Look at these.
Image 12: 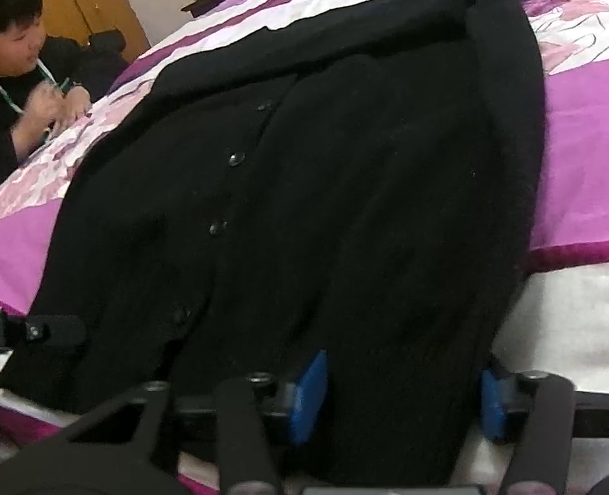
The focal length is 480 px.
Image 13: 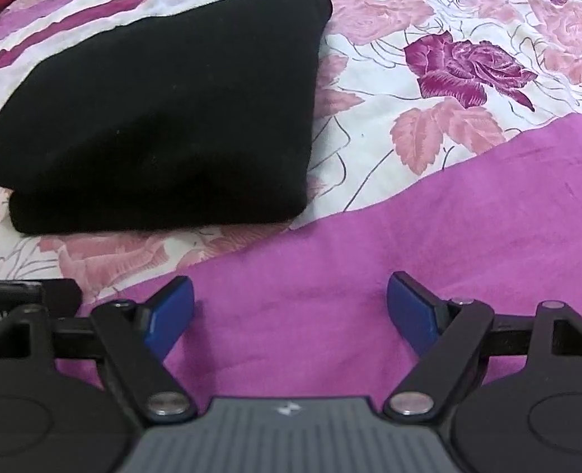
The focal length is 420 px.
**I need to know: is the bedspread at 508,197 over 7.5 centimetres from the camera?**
yes

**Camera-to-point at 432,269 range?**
15.5 centimetres

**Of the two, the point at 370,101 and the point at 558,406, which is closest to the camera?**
the point at 558,406

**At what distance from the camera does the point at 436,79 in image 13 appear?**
23.1 centimetres

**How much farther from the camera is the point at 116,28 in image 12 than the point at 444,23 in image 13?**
230.3 centimetres

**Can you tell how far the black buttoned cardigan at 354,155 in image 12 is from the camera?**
24.7 centimetres

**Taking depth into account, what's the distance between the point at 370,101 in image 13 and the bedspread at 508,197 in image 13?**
9.8 centimetres

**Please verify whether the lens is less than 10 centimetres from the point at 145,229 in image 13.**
no

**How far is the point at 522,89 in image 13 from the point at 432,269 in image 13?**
14.7 centimetres

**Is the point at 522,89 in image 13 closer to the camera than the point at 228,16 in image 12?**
yes

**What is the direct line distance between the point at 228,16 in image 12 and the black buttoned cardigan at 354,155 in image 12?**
97.3 centimetres

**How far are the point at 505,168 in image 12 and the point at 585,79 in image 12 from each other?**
9.6 centimetres

